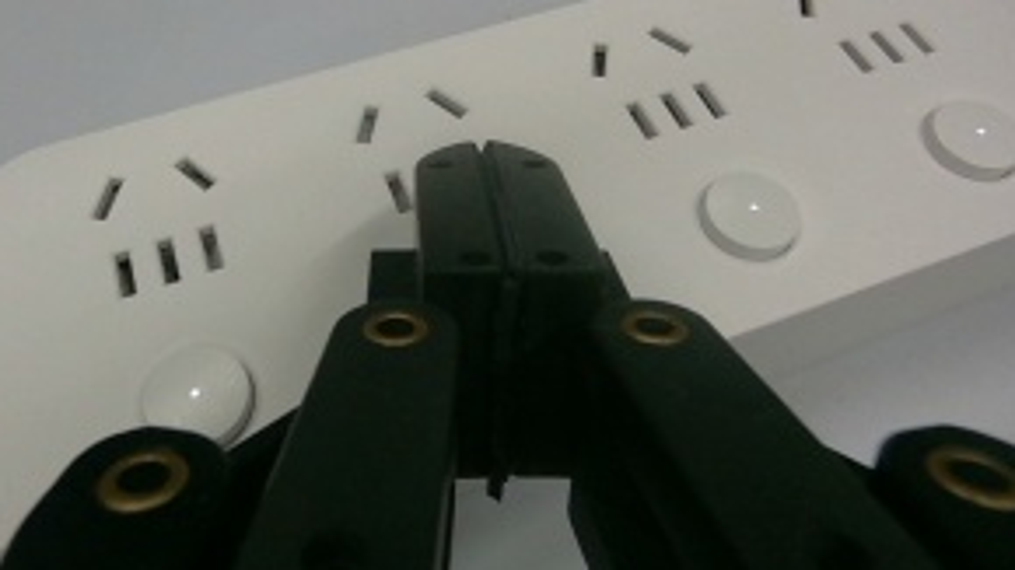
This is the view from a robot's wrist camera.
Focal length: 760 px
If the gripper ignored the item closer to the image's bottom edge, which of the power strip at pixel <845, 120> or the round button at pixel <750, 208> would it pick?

the power strip

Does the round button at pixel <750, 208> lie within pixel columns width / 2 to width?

yes

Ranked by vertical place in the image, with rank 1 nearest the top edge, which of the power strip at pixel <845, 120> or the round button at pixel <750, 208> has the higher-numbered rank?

the round button

